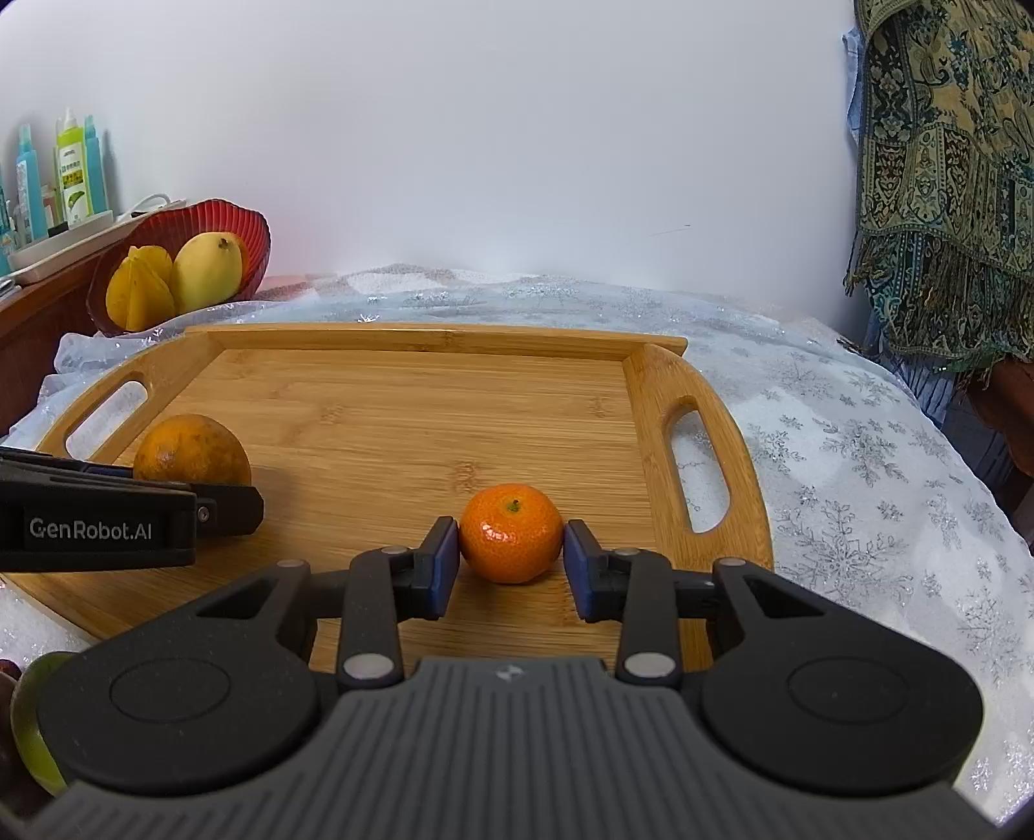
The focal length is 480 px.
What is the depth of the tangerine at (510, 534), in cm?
17.0
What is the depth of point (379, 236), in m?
0.59
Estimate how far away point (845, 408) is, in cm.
30.0
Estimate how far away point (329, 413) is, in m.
0.26
